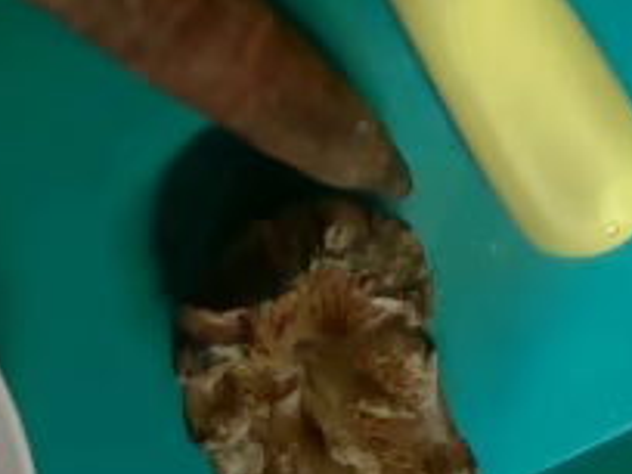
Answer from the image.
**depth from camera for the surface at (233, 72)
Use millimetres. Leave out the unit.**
118

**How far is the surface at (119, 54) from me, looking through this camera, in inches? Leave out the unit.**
4.5

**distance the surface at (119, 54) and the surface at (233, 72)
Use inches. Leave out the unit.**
0.5

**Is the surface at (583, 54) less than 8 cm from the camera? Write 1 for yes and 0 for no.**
0

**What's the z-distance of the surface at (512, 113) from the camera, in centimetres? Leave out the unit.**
13.7

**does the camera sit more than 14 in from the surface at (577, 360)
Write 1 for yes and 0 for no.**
0

